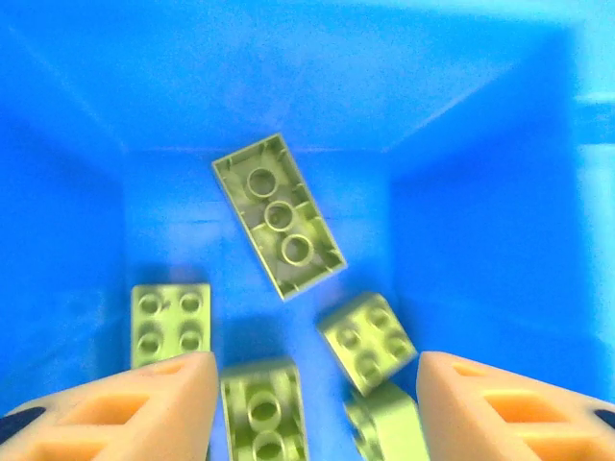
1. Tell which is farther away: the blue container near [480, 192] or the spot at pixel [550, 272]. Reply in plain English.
The blue container near [480, 192] is more distant.
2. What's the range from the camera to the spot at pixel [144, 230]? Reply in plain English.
That's 6.5 inches.
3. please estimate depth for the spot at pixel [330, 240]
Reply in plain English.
Estimated at 6.6 inches.
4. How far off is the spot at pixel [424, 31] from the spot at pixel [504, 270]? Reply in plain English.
Close to 3.1 inches.
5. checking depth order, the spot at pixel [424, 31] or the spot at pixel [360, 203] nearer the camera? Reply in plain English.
The spot at pixel [424, 31] is closer.
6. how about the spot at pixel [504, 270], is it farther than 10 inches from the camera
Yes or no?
No.
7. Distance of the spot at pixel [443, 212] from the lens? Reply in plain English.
That's 6.3 inches.
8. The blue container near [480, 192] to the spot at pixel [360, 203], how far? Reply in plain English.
2.5 inches or so.
